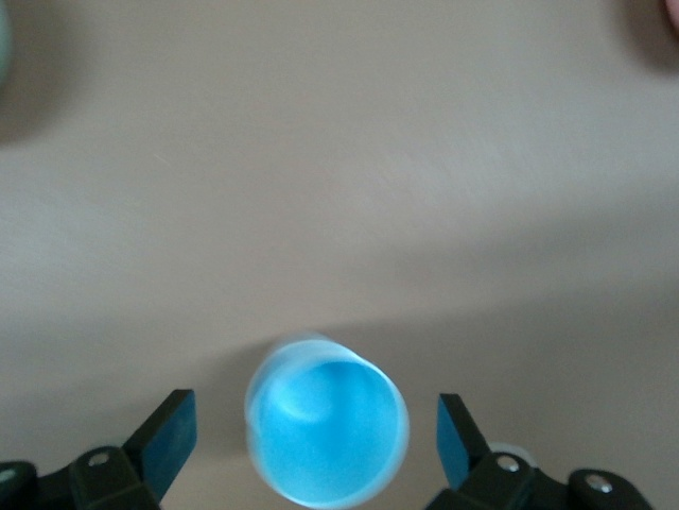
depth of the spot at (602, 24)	353 millimeters
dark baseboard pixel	Not in view
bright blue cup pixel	(327, 431)
